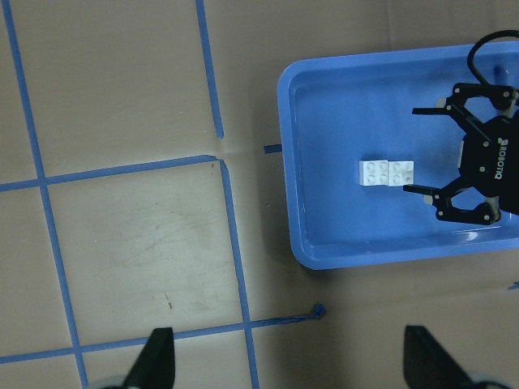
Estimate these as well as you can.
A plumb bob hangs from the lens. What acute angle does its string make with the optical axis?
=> 7°
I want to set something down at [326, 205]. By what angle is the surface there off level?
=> 1°
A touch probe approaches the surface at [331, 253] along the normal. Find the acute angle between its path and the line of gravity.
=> 70°
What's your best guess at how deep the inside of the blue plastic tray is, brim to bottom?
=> 3 centimetres
